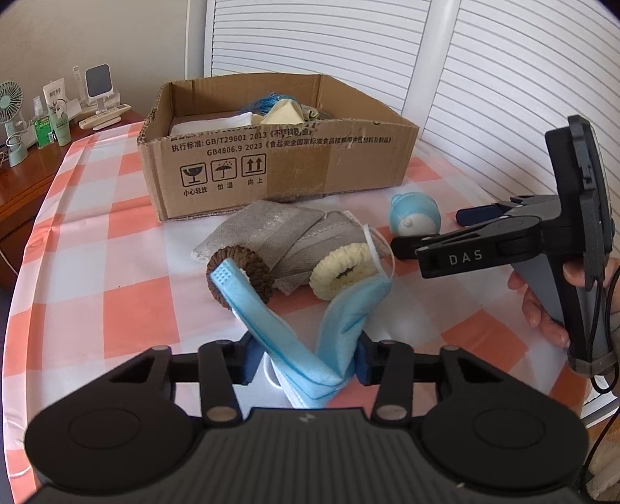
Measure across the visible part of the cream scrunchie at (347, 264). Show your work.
Real size ≈ 4.3 cm
Opposite edges: (311, 287), (370, 253)
Size in the image = √((370 - 311)² + (287 - 253)²) = 68 px
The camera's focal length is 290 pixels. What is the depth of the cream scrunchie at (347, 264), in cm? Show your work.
Distance = focal length · real size / size in the image = 290 · 4.3 / 68 = 18.3 cm
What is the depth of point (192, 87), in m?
0.343
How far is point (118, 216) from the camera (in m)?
0.228
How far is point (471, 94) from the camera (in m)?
0.368
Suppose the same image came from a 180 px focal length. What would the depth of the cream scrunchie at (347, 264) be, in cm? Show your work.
Distance = focal length · real size / size in the image = 180 · 4.3 / 68 = 11.4 cm
